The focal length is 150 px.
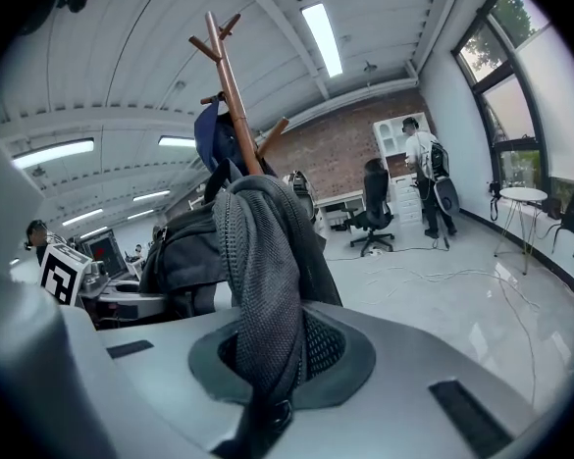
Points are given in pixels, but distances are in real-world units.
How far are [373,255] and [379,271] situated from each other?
14.52 inches

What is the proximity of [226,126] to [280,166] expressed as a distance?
11.222 ft

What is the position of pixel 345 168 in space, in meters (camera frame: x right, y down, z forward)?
(1.218, -1.270, 2.814)

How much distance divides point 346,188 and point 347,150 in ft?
2.608

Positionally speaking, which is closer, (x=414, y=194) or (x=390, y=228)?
(x=414, y=194)

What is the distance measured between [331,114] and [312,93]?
1.886 feet

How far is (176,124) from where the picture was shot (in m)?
1.646

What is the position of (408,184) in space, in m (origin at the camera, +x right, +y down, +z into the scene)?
(2.035, -0.744, 2.008)

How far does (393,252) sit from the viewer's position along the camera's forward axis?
5.440 ft

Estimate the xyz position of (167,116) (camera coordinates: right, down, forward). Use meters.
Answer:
(-1.749, -1.649, 1.477)

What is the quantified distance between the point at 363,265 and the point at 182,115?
3.403 metres

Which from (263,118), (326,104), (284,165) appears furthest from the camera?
(284,165)

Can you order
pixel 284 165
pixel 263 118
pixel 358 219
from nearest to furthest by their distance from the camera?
1. pixel 358 219
2. pixel 263 118
3. pixel 284 165

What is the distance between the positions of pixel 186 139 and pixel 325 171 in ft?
8.894

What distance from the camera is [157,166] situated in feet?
9.326

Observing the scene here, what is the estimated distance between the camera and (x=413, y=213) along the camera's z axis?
6.897 ft

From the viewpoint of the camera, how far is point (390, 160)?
2306 millimetres

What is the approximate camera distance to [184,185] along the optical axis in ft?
15.574

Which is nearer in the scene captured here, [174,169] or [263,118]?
[263,118]

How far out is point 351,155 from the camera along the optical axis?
8.793 feet

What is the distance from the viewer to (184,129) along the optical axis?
201.8 centimetres

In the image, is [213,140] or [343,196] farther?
[343,196]

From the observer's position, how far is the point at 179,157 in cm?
298.5
